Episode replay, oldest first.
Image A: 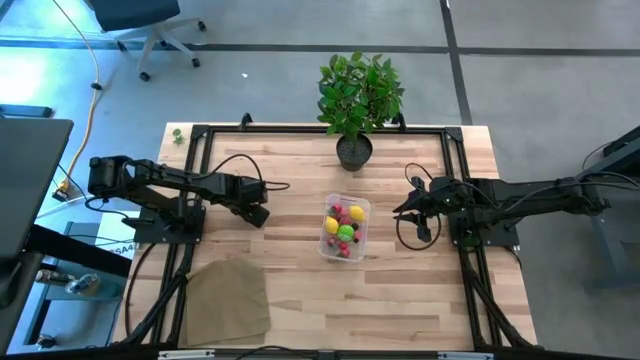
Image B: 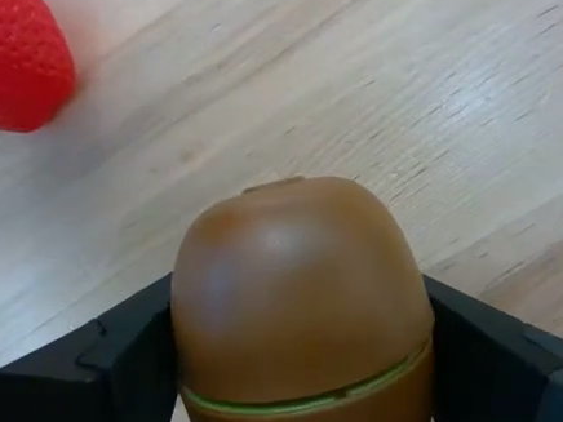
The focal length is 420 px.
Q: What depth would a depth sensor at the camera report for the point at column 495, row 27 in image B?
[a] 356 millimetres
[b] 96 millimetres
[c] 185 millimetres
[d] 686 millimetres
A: b
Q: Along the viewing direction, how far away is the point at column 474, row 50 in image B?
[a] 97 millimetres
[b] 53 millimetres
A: a
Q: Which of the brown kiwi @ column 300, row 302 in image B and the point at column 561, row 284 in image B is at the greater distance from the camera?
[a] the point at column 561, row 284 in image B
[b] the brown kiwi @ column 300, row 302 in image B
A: a
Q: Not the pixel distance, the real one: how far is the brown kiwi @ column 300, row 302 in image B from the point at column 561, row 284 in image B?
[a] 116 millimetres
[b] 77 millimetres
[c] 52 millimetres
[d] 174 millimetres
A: b
